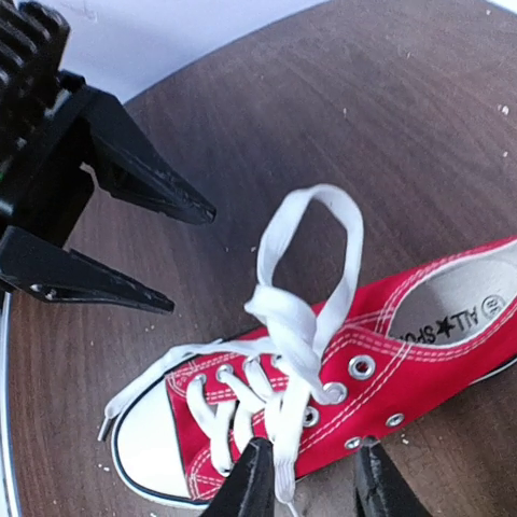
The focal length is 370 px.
> A guess about which side of the shoe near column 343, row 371 the white rubber toe cap near column 147, row 447 is on turned out incorrect. Which side was guessed, left or right?
right
> If the image were rotated by four quarter turns, would the white rubber toe cap near column 147, row 447 sit on the right or left?
left
> If someone accidentally deleted half the image and the shoe survived, which half went, left or right?
left
